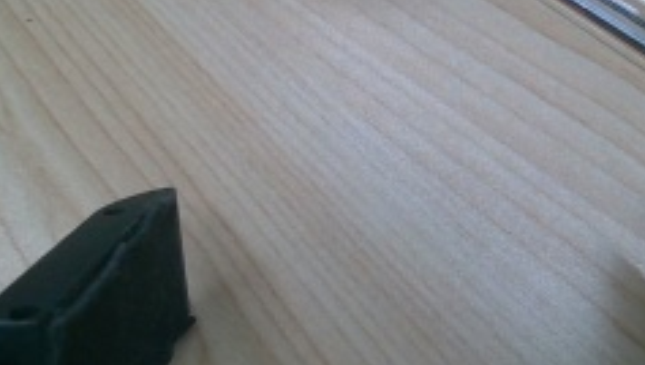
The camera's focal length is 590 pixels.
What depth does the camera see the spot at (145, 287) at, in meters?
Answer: 0.08 m
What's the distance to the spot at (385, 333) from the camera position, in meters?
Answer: 0.10 m
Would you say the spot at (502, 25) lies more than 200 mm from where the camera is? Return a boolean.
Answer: false
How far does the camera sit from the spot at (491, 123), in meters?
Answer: 0.12 m
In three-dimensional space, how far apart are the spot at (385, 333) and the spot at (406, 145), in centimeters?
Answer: 4 cm
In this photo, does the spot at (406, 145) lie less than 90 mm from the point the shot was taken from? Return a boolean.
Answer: false
